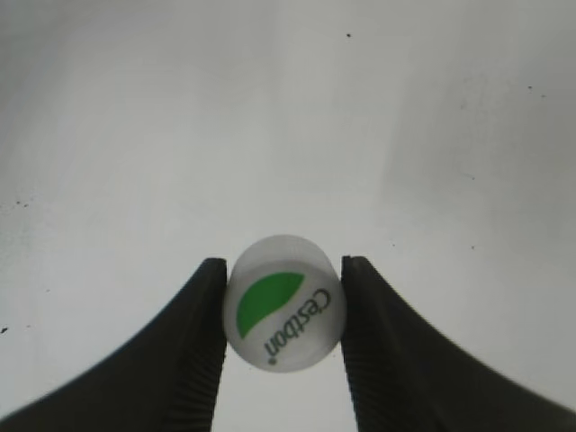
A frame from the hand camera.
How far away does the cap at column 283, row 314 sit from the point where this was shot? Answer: about 0.108 m
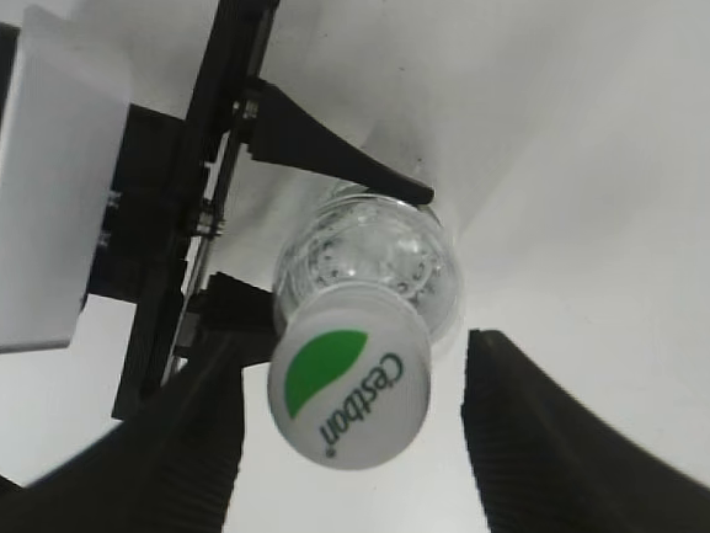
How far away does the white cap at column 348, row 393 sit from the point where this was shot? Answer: about 0.113 m
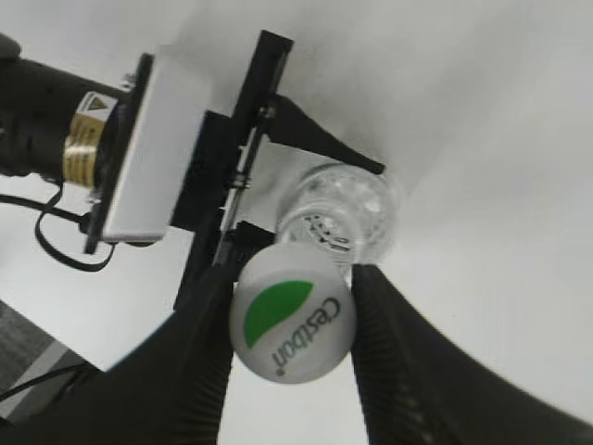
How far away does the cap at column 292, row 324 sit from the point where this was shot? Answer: about 0.106 m
